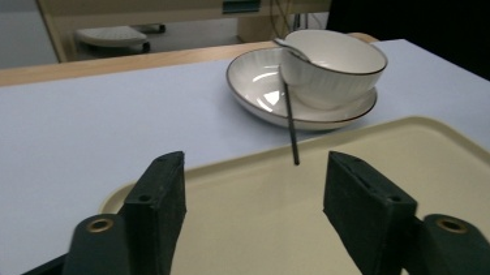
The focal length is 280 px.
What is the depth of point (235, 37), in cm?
208.1
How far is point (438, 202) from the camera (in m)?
0.25
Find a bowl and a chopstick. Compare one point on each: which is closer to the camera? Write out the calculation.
Bowl: pixel (330, 81), depth ~ 28.1 cm
Chopstick: pixel (286, 87), depth ~ 32.4 cm
Compare the depths: 28.1 < 32.4
Closer to the camera: bowl
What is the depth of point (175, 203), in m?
0.09
